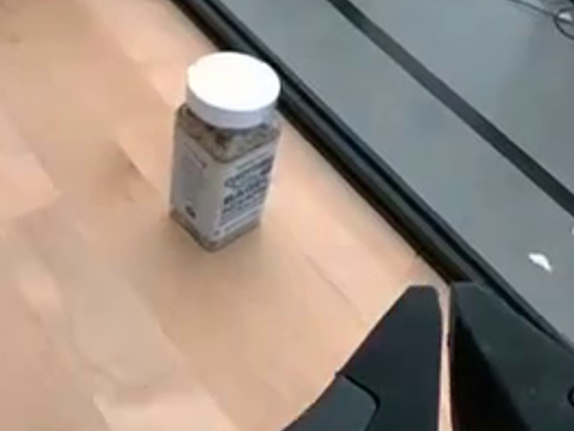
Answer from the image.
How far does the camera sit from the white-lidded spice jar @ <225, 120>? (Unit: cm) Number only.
34.1
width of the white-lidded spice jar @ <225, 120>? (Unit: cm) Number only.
5.2
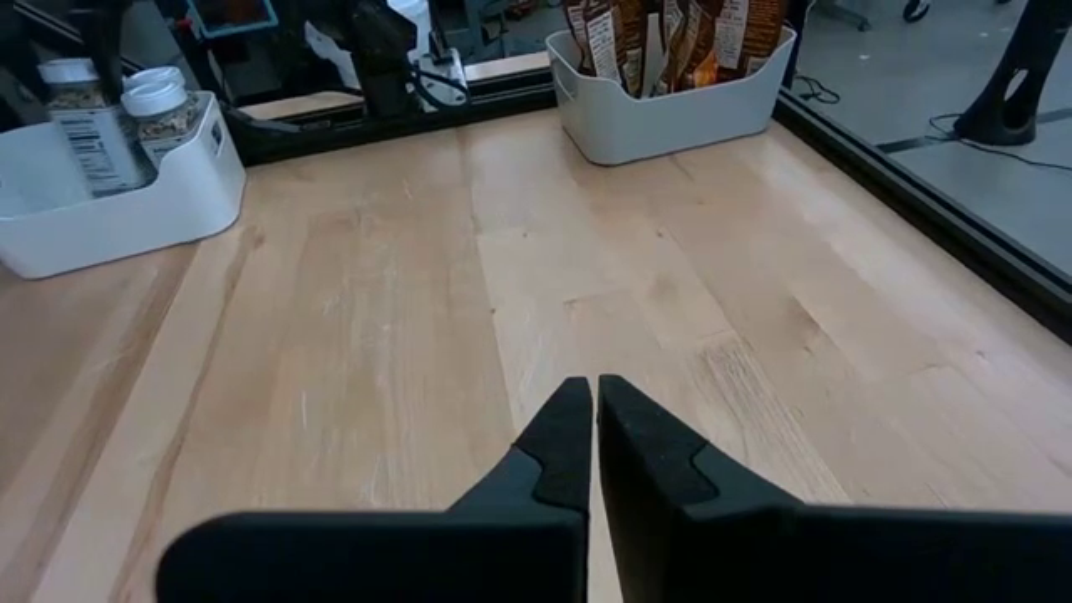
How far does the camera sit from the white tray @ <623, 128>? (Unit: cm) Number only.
45.4
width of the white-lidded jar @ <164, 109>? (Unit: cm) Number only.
5.1
